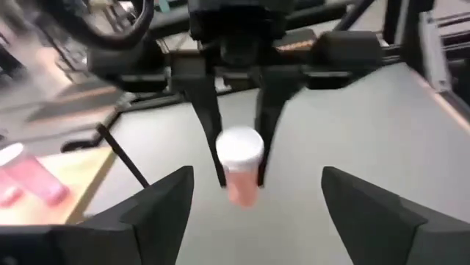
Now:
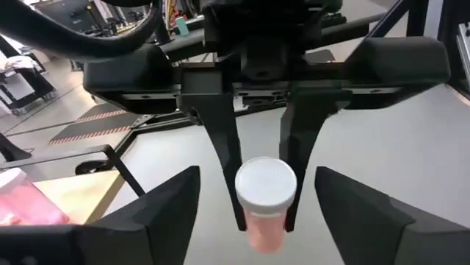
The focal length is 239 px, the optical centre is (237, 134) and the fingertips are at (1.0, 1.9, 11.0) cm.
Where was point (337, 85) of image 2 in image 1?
[298, 70]
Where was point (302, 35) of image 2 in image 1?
[271, 29]
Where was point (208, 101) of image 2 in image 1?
[194, 82]
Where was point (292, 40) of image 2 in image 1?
[262, 33]
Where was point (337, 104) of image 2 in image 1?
[298, 85]
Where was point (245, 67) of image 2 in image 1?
[224, 55]
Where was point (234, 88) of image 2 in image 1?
[216, 71]
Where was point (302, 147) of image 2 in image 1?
[270, 121]
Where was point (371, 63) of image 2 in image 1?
[326, 52]
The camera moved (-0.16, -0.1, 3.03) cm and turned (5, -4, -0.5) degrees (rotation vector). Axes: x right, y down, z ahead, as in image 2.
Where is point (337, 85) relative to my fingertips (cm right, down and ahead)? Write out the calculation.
Same point in image 1: (298, 70)
Lens distortion: small
Corrected for the turn = (298, 70) rotated by (-5, 4, 0.5) degrees = (315, 91)
Parallax in x = 315 - 337 = -22 px
Pixels from centre = 315 - 237 = 78 px
Depth = (focal length * move right - pixels from centre * move ahead) / parallax = (239 * (-0.16) - 78 * 3.03) / (-22) = (-38.24 - 236.34) / (-22) = -274.58 / (-22) = 12.5 cm
Right of the camera = (x - centre x) * depth / focal length = (337 - 237) * 12.5 / 239 = 5.2 cm
Down from the camera = (y - centre y) * depth / focal length = (85 - 134) * 12.5 / 239 = -2.6 cm
From the fingertips = (right, down, depth) - fingertips = (5.2, -2.6, 12.5) - (1.0, 1.9, 11.0) = (4.2, -4.5, 1.5) cm
Between the fingers? no
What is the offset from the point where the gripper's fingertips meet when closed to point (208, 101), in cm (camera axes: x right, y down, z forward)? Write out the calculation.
Same point in image 1: (194, 82)
Lens distortion: small
Corrected for the turn = (194, 82) rotated by (-5, 4, 0.5) degrees = (212, 104)
Parallax in x = 212 - 208 = 4 px, too small to triangulate
Depth: about 12.2 cm
Right of the camera = (x - centre x) * depth / focal length = (208 - 237) * 12.2 / 239 = -1.5 cm
Down from the camera = (y - centre y) * depth / focal length = (101 - 134) * 12.2 / 239 = -1.7 cm
From the fingertips = (right, down, depth) - fingertips = (-1.5, -1.7, 12.2) - (1.0, 1.9, 11.0) = (-2.5, -3.6, 1.2) cm
Between the fingers? no
